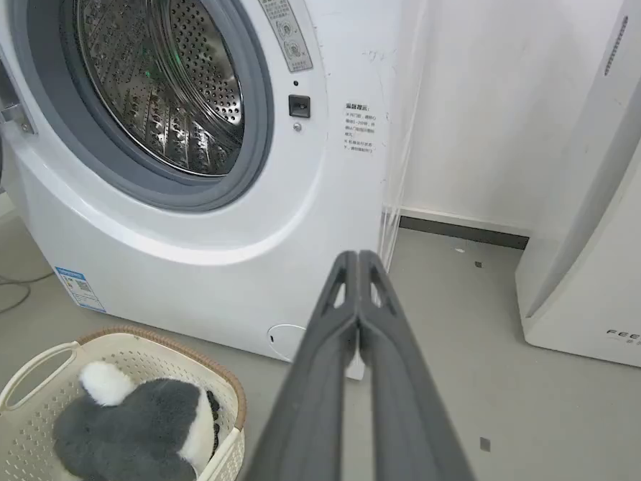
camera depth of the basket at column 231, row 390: 49 centimeters
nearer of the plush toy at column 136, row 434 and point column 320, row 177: point column 320, row 177
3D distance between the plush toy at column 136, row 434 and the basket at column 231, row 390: 12 centimeters
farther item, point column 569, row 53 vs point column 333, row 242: point column 569, row 53
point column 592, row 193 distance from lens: 49 centimeters
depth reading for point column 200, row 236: 54 centimeters
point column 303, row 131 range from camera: 38 centimeters
